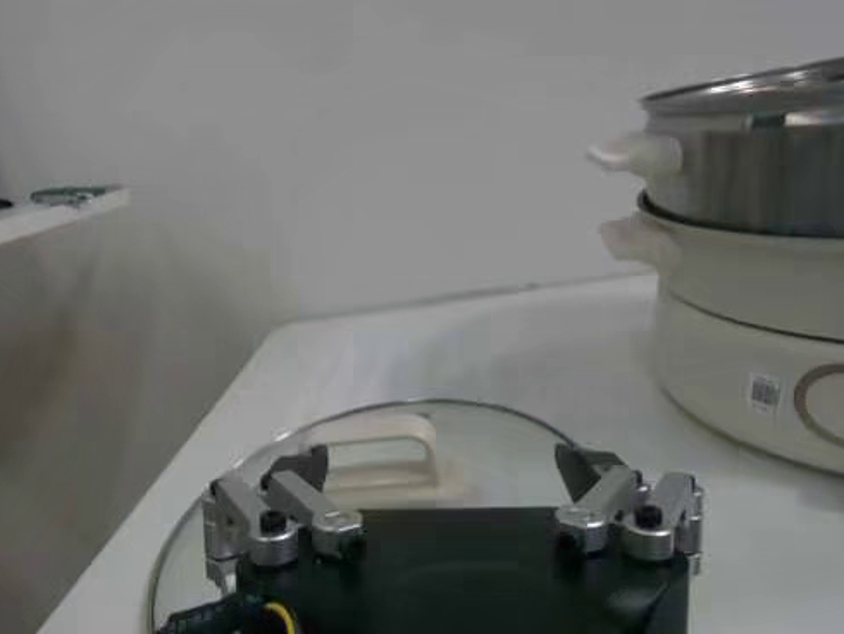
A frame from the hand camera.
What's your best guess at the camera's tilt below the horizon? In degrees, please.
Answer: roughly 21°
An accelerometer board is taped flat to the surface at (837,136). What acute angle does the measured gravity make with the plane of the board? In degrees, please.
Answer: roughly 3°
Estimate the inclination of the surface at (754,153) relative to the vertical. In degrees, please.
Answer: roughly 3°
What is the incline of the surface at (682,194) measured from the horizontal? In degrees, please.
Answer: roughly 86°
